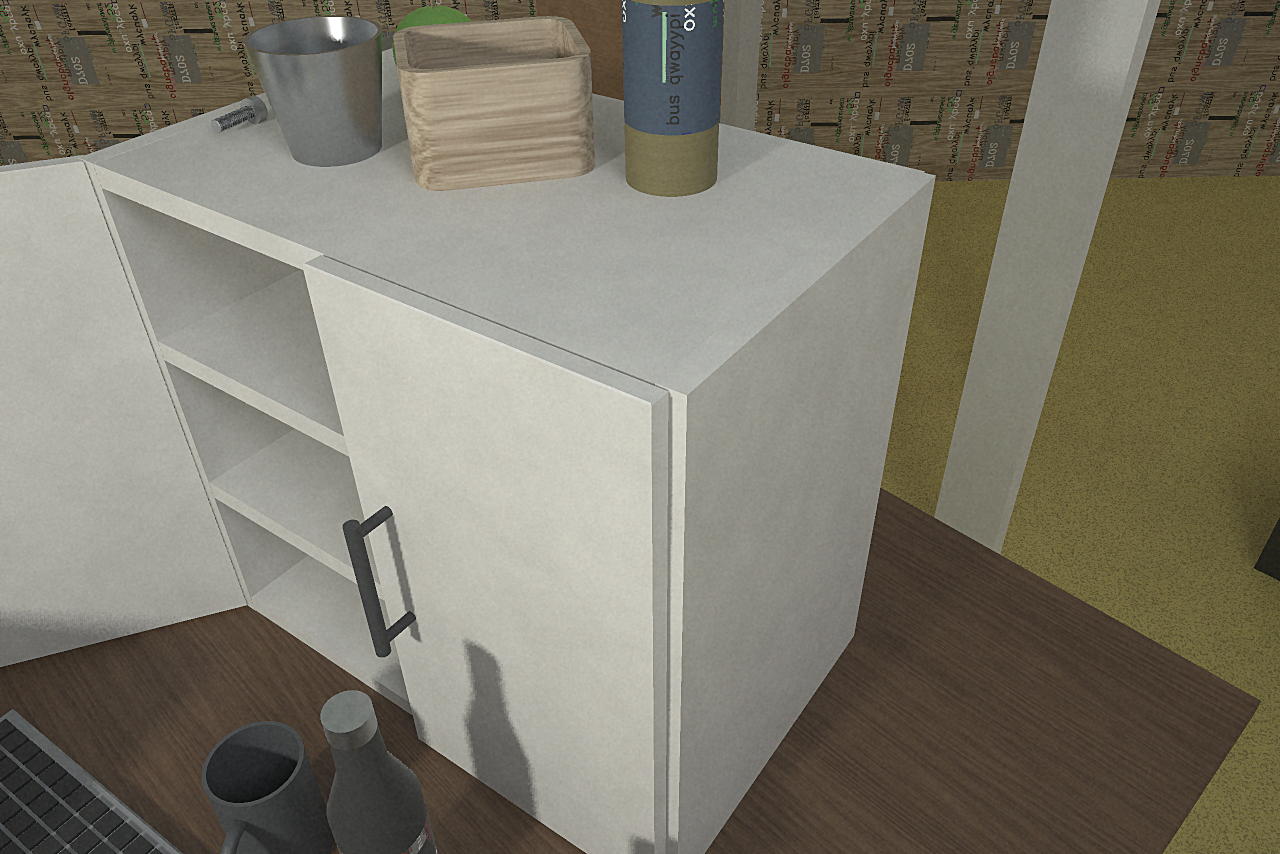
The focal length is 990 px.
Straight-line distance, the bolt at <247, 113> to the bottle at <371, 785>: 48.0 cm.
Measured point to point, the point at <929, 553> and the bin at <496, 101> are 63.9 cm apart.
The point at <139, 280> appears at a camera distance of 74.0 cm.
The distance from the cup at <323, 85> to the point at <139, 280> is 23.0 cm.
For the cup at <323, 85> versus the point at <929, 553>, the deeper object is the point at <929, 553>.
